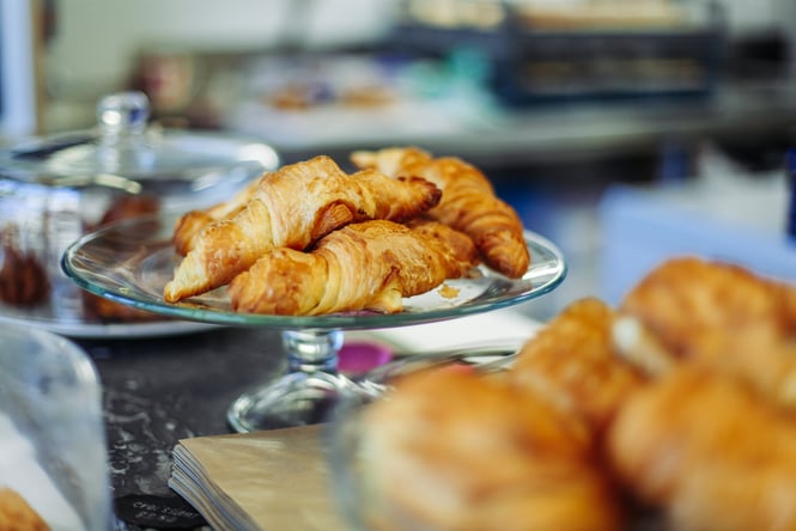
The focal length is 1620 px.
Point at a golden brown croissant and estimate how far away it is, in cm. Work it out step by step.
Location: (293, 219)
Endpoints: (164, 288), (420, 178)
Apparent span = sqrt((420 - 164)^2 + (288 - 178)^2) = 279 px
Actual span ≈ 16.0 cm
Depth = focal length * actual span / apparent span = 1620 * 16.0 / 279 = 92.9 cm
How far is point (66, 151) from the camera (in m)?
1.19
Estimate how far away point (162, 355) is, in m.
1.13
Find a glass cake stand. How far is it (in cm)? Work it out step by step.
Location: (305, 340)
Endpoints: (65, 272), (550, 290)
Apparent span = sqrt((550 - 65)^2 + (290 - 272)^2) = 485 px
Actual span ≈ 29.8 cm
Depth = focal length * actual span / apparent span = 1620 * 29.8 / 485 = 99.5 cm
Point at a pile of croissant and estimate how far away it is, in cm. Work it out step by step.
Location: (346, 233)
Endpoints: (177, 251), (515, 212)
Apparent span = sqrt((515 - 177)^2 + (251 - 212)^2) = 340 px
Actual span ≈ 19.5 cm
Depth = focal length * actual span / apparent span = 1620 * 19.5 / 340 = 92.9 cm
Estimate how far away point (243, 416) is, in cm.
100.0
